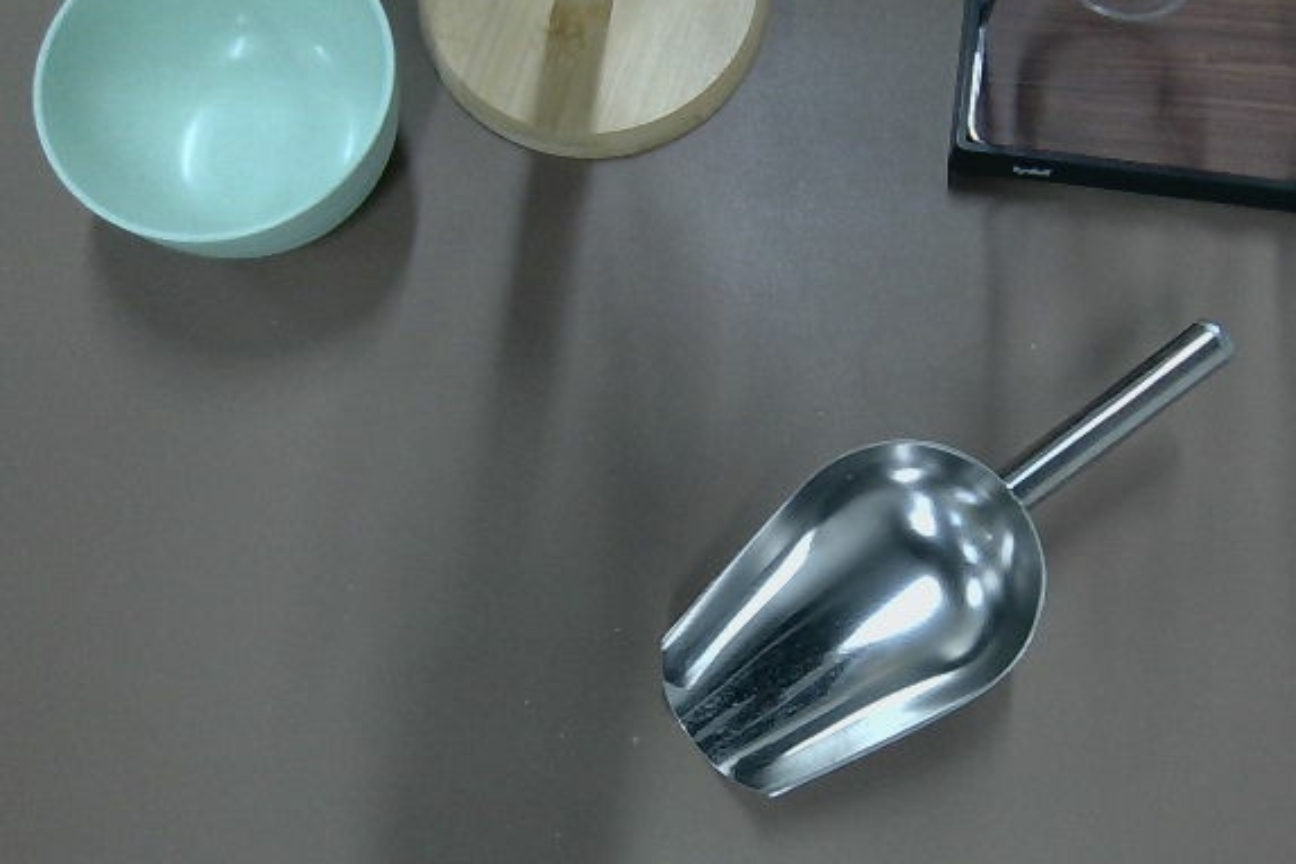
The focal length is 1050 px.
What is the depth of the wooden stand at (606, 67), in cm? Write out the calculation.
Physical size ≈ 12.9 cm
Edges: (439, 67), (747, 67)
Size in the image = 747 - 439 = 308 px
Depth = focal length * physical size / size in the image = 1050 * 12.9 / 308 = 44.0 cm
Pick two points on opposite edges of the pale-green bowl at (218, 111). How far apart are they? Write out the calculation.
Physical size ≈ 13.3 cm
Edges: (37, 117), (396, 117)
Size in the image = 396 - 37 = 359 px
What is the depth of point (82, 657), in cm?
40.4
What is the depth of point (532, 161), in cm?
44.3
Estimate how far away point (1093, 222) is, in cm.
43.7
